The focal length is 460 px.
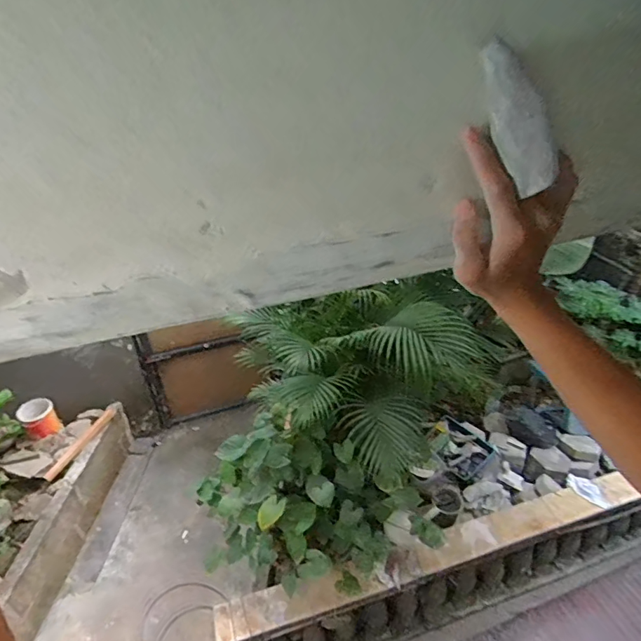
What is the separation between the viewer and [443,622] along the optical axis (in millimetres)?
2144

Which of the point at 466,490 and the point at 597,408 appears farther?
the point at 466,490

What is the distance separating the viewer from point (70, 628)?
7.088ft

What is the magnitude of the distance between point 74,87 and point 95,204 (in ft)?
0.204

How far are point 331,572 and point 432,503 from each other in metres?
0.580

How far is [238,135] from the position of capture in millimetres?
278

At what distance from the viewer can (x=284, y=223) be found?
318 millimetres

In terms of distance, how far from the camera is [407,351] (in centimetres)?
148.3

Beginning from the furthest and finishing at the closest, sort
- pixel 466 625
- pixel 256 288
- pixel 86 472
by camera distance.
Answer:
pixel 86 472 > pixel 466 625 > pixel 256 288

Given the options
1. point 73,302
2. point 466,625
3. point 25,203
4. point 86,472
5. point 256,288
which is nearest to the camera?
point 25,203

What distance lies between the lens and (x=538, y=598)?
2.205m

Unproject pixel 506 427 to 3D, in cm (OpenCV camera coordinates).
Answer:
(102.4, 58.8, 250.7)

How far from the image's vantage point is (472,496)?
7.090ft

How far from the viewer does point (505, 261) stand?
35.3 cm

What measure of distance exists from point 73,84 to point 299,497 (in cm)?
179.5

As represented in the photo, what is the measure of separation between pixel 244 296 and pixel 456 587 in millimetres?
2430

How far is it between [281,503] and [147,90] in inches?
62.64

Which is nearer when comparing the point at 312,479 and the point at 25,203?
the point at 25,203

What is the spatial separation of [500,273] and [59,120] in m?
0.311

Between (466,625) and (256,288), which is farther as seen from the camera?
(466,625)

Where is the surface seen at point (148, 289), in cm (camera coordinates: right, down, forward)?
(-11.9, -2.1, 31.4)

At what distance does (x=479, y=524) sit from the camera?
2.005m

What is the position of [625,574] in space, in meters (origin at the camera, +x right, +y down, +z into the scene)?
(1.481, 1.236, 2.217)
